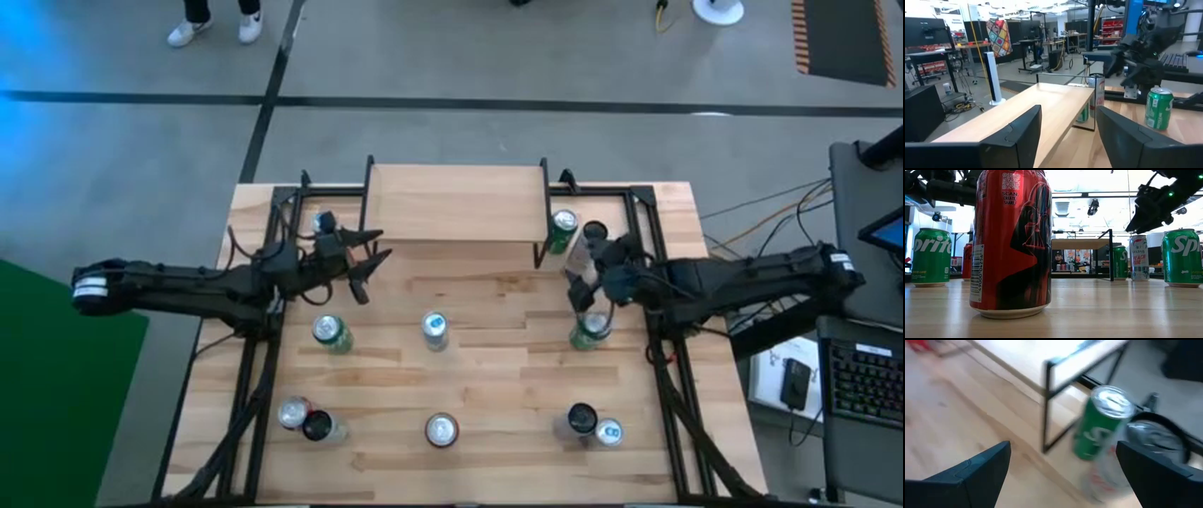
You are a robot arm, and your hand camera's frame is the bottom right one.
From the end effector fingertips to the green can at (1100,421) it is 87 millimeters.
